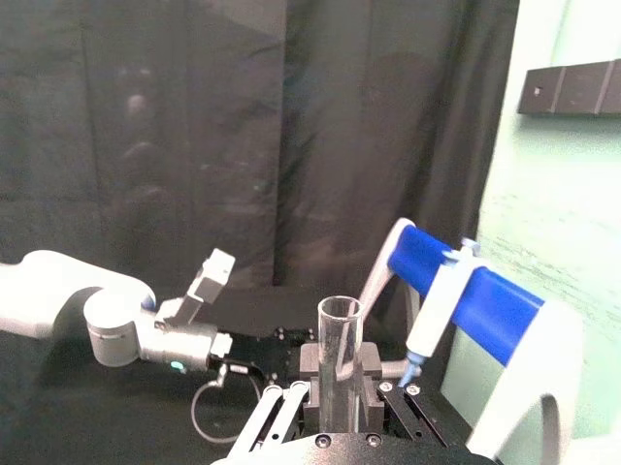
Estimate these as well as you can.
the point at (23, 309) vs the point at (413, 98) closest = point at (23, 309)
closer: the tube @ (340, 360) or the point at (272, 119) = tube @ (340, 360)
range the point at (99, 60) to the tube @ (340, 360) (cm) = 78.2
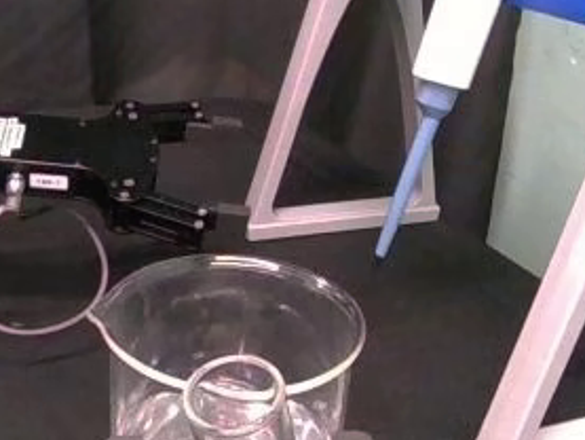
the point at (237, 85) vs the point at (136, 333) closest = point at (136, 333)
closer: the point at (453, 276) or the point at (115, 337) = point at (115, 337)
range the point at (404, 362) to the point at (119, 17) (cm) = 53.8
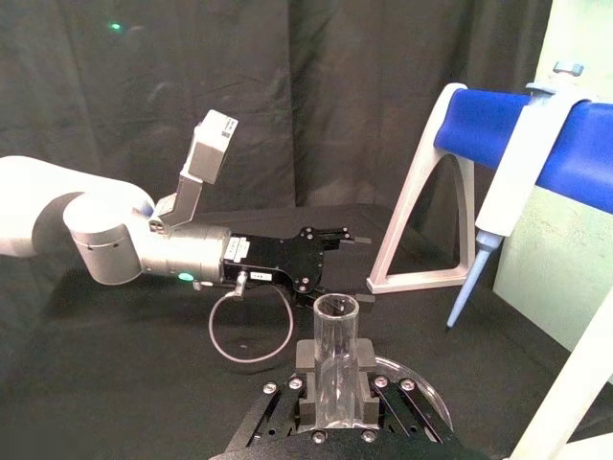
the test tube @ (338, 359) vs the point at (486, 444) closest = test tube @ (338, 359)
closer: the point at (362, 13) or the point at (400, 186) = point at (362, 13)
range the point at (362, 13) to the test tube @ (338, 359) (cm) = 73.6
